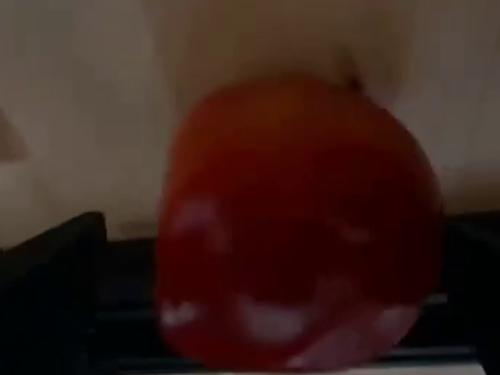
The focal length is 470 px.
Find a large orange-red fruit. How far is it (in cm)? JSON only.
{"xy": [298, 245], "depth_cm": 8.6}
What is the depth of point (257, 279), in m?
0.086
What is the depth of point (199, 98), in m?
0.128
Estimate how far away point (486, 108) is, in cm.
13.4
